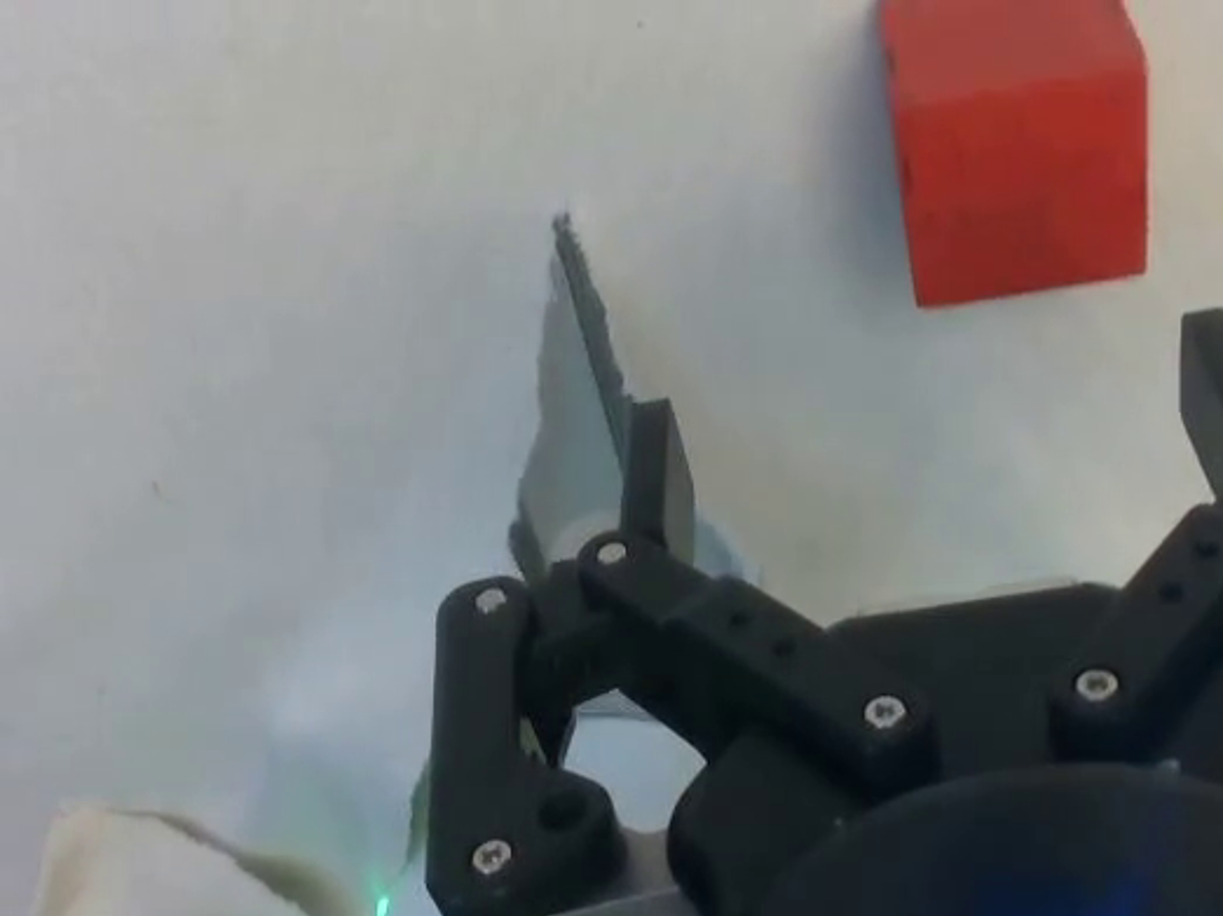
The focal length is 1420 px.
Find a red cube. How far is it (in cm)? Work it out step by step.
Position in the image: (1017, 94)
Edges: (897, 154), (1146, 128)
Size in the image = sqrt((1146 - 897)^2 + (154 - 128)^2) = 250 px
Physical size: about 4.8 cm
Depth = focal length * physical size / size in the image = 1420 * 4.8 / 250 = 27.3 cm
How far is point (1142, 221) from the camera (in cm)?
29.3
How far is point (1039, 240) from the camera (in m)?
0.30
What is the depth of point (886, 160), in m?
0.34
